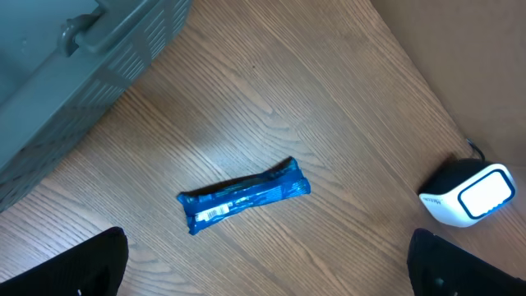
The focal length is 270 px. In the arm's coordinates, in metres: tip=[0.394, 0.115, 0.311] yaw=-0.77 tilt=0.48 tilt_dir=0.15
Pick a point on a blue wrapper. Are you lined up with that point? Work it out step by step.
Blue wrapper: pixel (216, 201)
Going straight down, the gripper lands at: (200, 153)
Gap right in the image ~ 0.019 m
Gap up in the image ~ -0.066 m
Image right, in the arm's axes = (cos(yaw), sin(yaw)) = (cos(-0.77), sin(-0.77)) = (0.718, -0.696)
Image up, in the arm's axes = (-sin(yaw), cos(yaw)) = (0.696, 0.718)
Move = gap right * image right + gap up * image up = 0.019 * (0.718, -0.696) + (-0.066) * (0.696, 0.718) = (-0.032, -0.061) m
New position = tip + move = (0.394, 0.115) + (-0.032, -0.061) = (0.362, 0.054) m
Distance to move = sqrt((-0.032)**2 + (-0.061)**2) = 0.069 m
Lined up (within 0.02 m)? 0.069 >= 0.02, so no
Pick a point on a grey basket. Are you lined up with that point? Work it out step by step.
Grey basket: pixel (52, 109)
Going straight down, the gripper lands at: (200, 153)
Gap right in the image ~ -0.102 m
Gap up in the image ~ 0.050 m
Image right, in the arm's axes = (cos(yaw), sin(yaw)) = (cos(-0.77), sin(-0.77)) = (0.718, -0.696)
Image up, in the arm's axes = (-sin(yaw), cos(yaw)) = (0.696, 0.718)
Move = gap right * image right + gap up * image up = -0.102 * (0.718, -0.696) + 0.050 * (0.696, 0.718) = (-0.038, 0.107) m
New position = tip + move = (0.394, 0.115) + (-0.038, 0.107) = (0.356, 0.222) m
Distance to move = sqrt((-0.038)**2 + 0.107**2) = 0.114 m
Lined up (within 0.02 m)? 0.114 >= 0.02, so no
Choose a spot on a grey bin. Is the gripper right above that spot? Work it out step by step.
Grey bin: pixel (61, 89)
Going straight down, the gripper lands at: (200, 153)
Gap right in the image ~ -0.097 m
Gap up in the image ~ 0.063 m
Image right, in the arm's axes = (cos(yaw), sin(yaw)) = (cos(-0.77), sin(-0.77)) = (0.718, -0.696)
Image up, in the arm's axes = (-sin(yaw), cos(yaw)) = (0.696, 0.718)
Move = gap right * image right + gap up * image up = -0.097 * (0.718, -0.696) + 0.063 * (0.696, 0.718) = (-0.026, 0.113) m
New position = tip + move = (0.394, 0.115) + (-0.026, 0.113) = (0.368, 0.228) m
Distance to move = sqrt((-0.026)**2 + 0.113**2) = 0.116 m
Lined up (within 0.02 m)? 0.116 >= 0.02, so no
